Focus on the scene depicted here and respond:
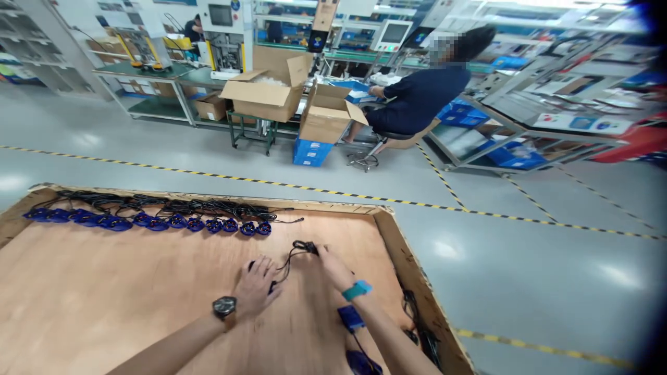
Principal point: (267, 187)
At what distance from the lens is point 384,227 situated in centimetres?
59.3

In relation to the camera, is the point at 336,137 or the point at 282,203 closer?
the point at 282,203

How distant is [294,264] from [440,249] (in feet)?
6.102

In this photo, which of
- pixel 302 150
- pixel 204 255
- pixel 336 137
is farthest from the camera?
pixel 302 150

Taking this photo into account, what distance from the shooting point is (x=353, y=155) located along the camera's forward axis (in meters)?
2.192

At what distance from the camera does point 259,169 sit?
6.547 ft

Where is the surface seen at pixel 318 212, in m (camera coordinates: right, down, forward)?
(0.196, 0.129, 0.628)

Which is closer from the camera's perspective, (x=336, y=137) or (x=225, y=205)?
(x=225, y=205)

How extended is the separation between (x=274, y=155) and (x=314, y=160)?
1.616 feet

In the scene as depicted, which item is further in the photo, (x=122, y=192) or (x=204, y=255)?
(x=122, y=192)

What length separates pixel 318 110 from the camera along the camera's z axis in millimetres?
1439

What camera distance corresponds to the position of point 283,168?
6.444ft

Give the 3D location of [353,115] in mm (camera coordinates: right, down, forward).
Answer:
(750, -826, 1424)

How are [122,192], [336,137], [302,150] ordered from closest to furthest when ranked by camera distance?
[122,192] < [336,137] < [302,150]

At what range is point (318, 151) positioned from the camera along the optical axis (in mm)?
1785

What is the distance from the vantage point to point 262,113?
4.739 ft

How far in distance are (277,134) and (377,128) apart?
109.8 cm

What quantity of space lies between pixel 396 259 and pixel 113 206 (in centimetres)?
99.5

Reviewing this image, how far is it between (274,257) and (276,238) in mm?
72

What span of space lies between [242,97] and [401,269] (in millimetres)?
1650

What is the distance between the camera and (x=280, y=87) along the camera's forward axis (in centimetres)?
145.0

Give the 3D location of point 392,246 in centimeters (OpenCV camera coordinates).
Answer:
(42.5, 26.8, 55.6)

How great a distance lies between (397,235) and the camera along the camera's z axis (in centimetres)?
54.0
